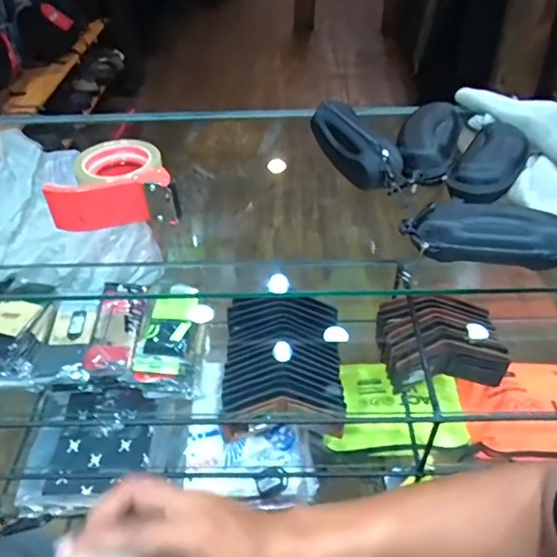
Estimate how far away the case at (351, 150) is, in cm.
62.0
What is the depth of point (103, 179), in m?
0.584
